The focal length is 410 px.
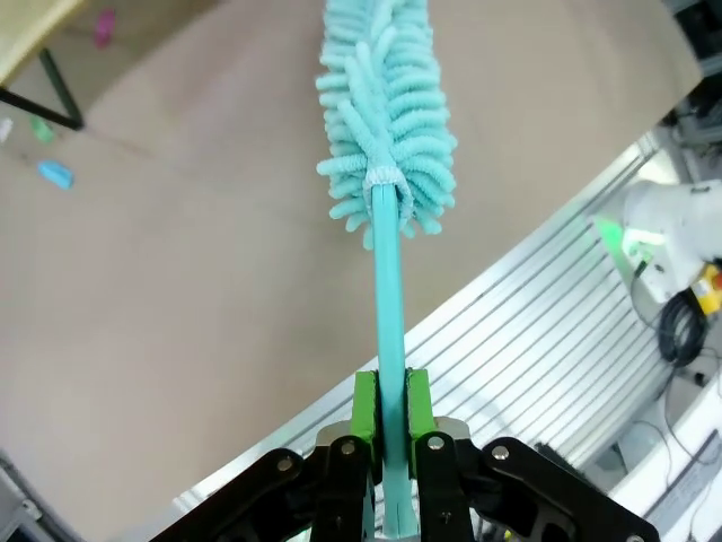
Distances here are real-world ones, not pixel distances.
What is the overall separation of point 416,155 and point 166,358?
361 mm

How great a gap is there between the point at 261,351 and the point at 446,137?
318mm

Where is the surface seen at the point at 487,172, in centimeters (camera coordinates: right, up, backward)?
(13.2, 11.4, -41.9)

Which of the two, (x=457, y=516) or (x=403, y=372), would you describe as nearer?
(x=457, y=516)

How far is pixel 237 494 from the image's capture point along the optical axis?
8.9 centimetres

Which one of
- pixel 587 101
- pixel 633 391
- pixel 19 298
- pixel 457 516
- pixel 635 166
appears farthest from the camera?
pixel 633 391

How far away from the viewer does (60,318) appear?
37.3 cm

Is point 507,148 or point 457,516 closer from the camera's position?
point 457,516

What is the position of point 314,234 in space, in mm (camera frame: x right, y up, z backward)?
(-51, 44, -403)

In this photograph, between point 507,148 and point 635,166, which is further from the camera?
point 635,166

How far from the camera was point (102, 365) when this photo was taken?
1.267ft

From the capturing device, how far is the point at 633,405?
2.160 ft

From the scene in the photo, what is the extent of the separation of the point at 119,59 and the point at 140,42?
30mm

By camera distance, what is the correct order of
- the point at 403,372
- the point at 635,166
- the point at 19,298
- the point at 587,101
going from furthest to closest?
the point at 635,166
the point at 587,101
the point at 19,298
the point at 403,372

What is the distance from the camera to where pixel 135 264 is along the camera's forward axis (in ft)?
1.249

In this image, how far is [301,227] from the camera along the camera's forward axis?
0.401 m

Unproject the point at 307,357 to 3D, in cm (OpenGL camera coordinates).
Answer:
(-6.0, -8.2, -41.7)

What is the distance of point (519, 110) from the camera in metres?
0.416

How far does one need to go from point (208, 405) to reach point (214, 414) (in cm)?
1.3

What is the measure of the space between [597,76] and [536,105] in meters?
0.119

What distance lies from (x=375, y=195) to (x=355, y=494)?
10.3 cm

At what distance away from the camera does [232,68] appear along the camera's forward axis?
370mm

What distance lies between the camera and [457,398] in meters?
0.602
